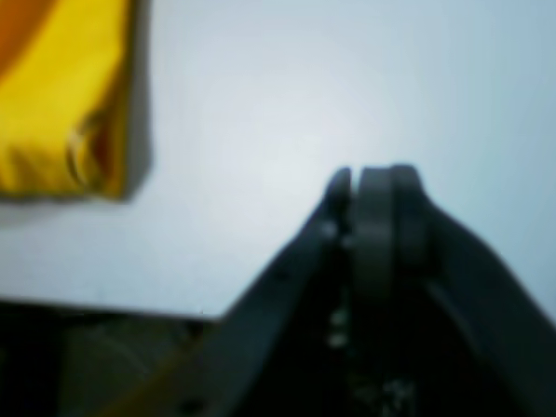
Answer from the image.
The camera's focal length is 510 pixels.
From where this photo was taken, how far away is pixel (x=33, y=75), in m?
0.270 m
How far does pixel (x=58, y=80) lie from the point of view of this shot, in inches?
10.3 in
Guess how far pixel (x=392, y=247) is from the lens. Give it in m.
0.086 m
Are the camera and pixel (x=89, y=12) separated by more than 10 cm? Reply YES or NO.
YES
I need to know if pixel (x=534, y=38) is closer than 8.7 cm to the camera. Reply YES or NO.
NO
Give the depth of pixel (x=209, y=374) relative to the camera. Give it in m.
0.067 m
